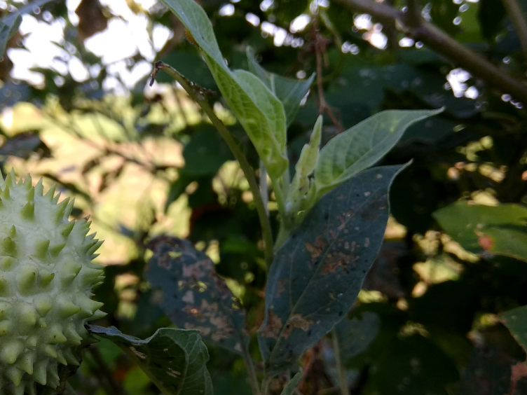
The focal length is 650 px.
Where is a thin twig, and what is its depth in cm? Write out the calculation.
Location: (235, 152)
Opposite edges: (160, 62), (273, 259)
Span in pixels = sqrt((273 - 160)^2 + (259 - 62)^2) = 227 px
Actual span: about 4.0 cm
Distance = focal length * actual span / span in pixels = 650 * 4.0 / 227 = 11.5 cm
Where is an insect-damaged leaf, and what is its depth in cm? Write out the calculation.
Location: (324, 265)
Opposite edges: (266, 370), (381, 167)
Span in pixels = sqrt((381 - 266)^2 + (370 - 167)^2) = 233 px
Actual span: about 4.3 cm
Distance = focal length * actual span / span in pixels = 650 * 4.3 / 233 = 12.0 cm
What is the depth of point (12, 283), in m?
0.102
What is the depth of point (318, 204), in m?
0.122
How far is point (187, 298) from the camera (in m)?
0.134
